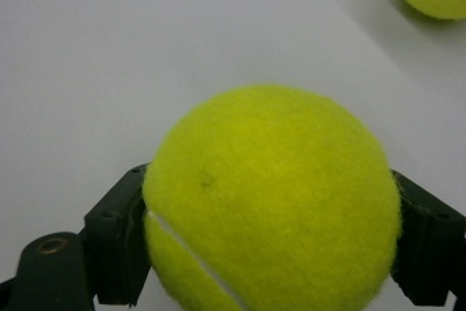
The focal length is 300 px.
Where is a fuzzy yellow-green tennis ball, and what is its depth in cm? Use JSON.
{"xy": [273, 224], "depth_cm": 5.8}
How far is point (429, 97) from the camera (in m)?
0.159
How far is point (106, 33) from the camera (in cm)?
16.7
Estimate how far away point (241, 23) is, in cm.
17.0
